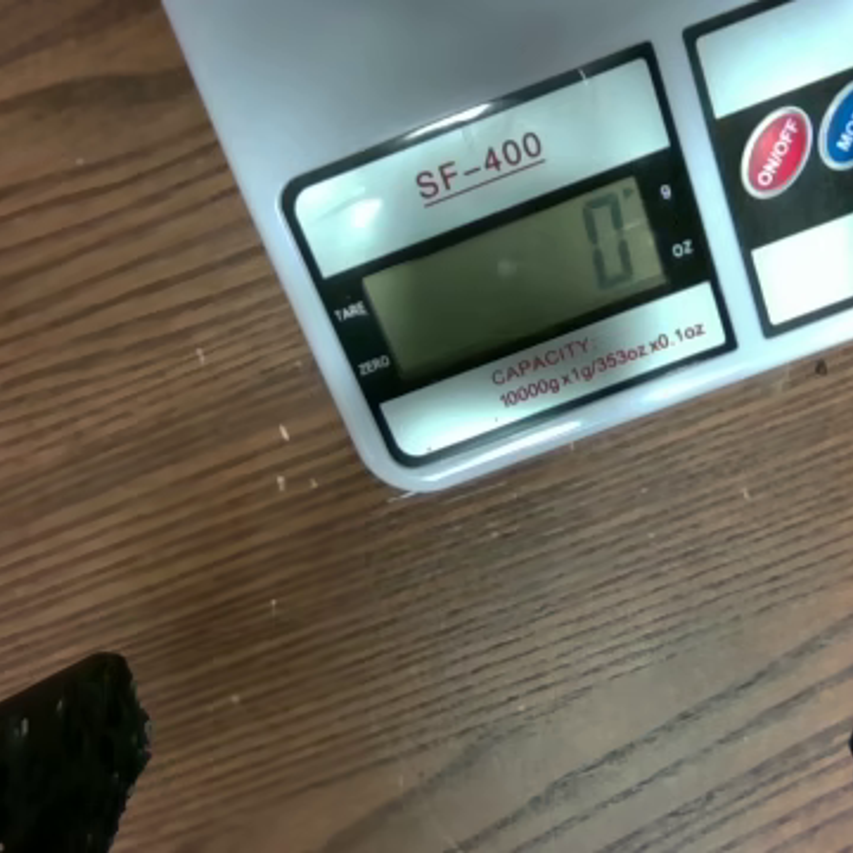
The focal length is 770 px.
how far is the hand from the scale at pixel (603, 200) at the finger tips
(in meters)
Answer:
0.086
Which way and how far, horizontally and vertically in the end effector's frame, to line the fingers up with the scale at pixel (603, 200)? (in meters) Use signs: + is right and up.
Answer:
0.015, 0.049
